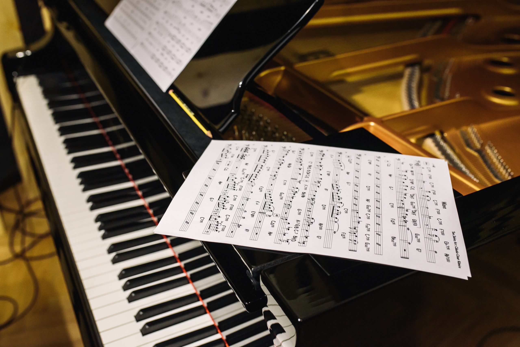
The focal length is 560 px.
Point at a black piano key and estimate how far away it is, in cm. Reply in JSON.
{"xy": [171, 284], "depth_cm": 53.2}
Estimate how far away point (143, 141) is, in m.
0.571
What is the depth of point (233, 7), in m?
0.570
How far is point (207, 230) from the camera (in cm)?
41.3
